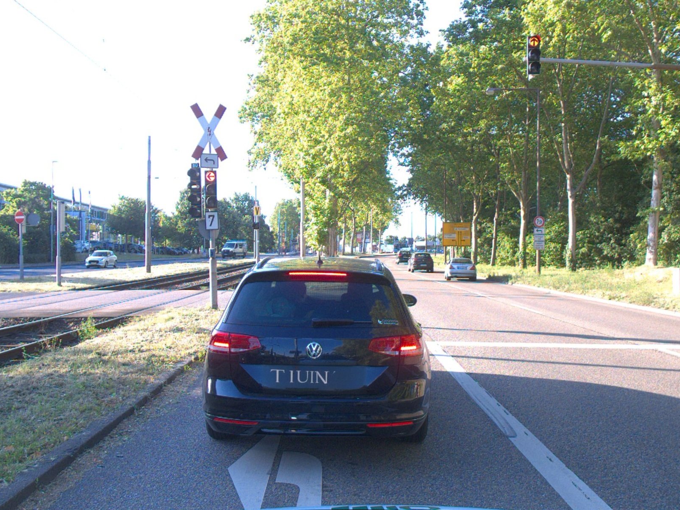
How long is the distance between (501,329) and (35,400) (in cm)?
962

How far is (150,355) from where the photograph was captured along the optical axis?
8663 mm

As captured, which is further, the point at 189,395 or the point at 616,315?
the point at 616,315

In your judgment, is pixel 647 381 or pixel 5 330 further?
pixel 5 330

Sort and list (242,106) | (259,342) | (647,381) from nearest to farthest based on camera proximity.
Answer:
(259,342) < (647,381) < (242,106)

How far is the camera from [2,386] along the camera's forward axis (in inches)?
284

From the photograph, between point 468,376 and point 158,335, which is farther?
point 158,335

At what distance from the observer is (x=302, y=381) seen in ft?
15.4

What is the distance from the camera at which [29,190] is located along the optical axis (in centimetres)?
7175

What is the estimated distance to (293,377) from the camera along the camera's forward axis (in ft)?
15.3

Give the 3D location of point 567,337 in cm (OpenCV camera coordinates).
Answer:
(421, 146, 1266)

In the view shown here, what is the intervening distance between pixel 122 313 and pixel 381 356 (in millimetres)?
12674

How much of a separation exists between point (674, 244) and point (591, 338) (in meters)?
33.4

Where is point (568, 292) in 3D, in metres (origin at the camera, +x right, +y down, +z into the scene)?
(9.21, 1.44, 27.49)

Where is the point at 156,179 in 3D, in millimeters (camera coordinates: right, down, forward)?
(-11421, -4470, 42740)

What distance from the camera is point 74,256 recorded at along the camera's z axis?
78.3 meters

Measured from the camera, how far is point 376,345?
4.70 meters

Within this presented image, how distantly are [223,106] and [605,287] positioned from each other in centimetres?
1619

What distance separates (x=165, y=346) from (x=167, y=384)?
2.33 meters

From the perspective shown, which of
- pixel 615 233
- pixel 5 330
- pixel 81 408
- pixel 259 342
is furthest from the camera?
pixel 615 233

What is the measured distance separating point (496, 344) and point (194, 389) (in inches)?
225

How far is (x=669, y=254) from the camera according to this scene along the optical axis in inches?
1653

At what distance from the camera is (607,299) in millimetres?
23517
